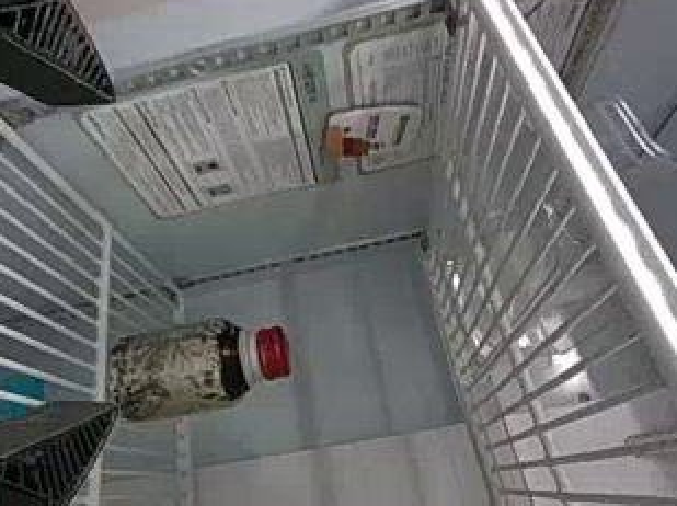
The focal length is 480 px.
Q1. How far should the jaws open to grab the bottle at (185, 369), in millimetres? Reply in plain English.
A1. To fit around the bottle at (185, 369), the fingers should spread 60 millimetres.

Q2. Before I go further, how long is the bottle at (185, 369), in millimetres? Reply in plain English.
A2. The overall length of the bottle at (185, 369) works out to 128 millimetres.

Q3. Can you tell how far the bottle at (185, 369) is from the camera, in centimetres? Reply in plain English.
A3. In camera coordinates, the bottle at (185, 369) has a depth of 33 centimetres.

